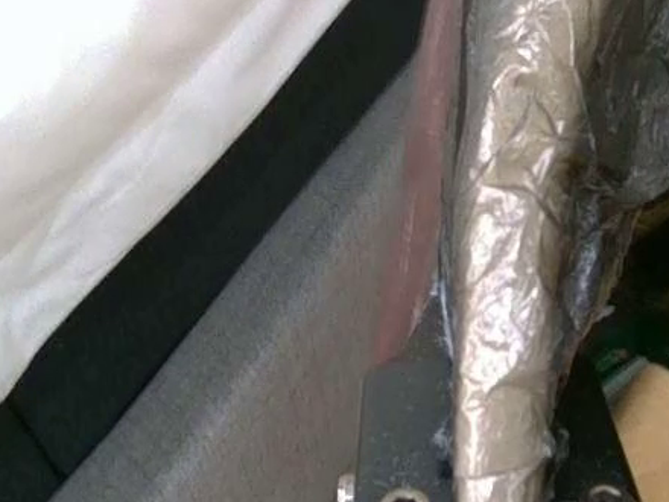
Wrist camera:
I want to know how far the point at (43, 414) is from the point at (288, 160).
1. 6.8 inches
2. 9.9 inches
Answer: 1. 6.8 inches
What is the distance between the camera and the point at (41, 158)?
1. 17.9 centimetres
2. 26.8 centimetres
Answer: 2. 26.8 centimetres
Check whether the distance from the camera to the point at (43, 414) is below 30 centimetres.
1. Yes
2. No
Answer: 2. No
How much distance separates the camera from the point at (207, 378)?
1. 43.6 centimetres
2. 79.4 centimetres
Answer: 1. 43.6 centimetres
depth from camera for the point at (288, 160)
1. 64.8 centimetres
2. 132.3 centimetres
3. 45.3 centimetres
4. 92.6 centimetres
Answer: 3. 45.3 centimetres
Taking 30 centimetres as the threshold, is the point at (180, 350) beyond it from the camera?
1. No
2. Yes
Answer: 2. Yes
